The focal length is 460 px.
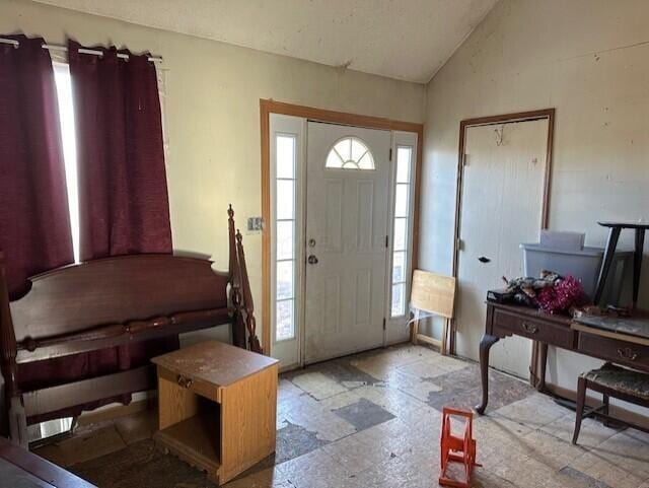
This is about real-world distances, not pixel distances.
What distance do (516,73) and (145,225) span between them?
2795 mm

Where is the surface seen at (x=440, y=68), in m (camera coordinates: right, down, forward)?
(0.99, -1.49, 3.93)

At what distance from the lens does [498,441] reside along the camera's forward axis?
104 inches

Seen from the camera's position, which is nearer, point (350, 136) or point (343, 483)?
point (343, 483)

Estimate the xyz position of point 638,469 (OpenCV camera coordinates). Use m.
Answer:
(1.64, 1.18, 2.41)

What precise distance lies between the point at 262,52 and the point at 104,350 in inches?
85.0

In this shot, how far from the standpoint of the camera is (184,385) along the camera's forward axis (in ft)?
7.64

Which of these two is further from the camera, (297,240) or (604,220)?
(297,240)

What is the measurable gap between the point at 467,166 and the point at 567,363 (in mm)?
1647

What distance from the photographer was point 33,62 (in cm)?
231

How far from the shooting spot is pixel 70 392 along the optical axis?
2.50 metres

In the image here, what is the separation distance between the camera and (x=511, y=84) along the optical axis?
11.2 feet

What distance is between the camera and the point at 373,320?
13.3 feet

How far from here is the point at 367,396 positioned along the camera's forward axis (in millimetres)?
3201

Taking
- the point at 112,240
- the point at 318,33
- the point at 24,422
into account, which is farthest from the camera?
the point at 318,33

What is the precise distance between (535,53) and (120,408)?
11.9ft

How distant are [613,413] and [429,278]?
165cm

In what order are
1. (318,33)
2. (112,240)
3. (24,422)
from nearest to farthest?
(24,422) → (112,240) → (318,33)

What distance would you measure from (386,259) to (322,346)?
945 millimetres

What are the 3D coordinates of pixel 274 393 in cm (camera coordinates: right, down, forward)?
(-27, 79, 245)

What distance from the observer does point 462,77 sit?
3760mm

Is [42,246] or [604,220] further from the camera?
[604,220]

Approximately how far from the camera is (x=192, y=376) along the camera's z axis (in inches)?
90.0
